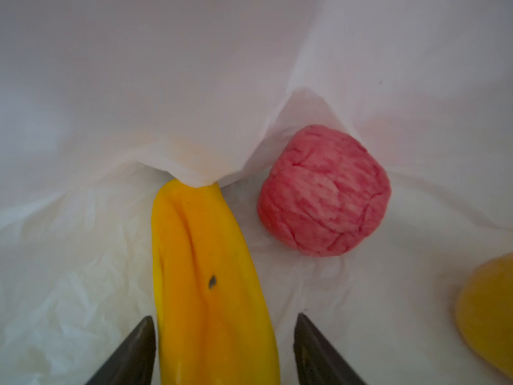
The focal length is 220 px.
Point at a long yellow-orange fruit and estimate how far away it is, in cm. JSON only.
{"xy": [206, 266], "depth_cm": 10.0}
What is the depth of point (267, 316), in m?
0.092
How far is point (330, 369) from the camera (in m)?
0.064
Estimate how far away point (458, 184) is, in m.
0.188
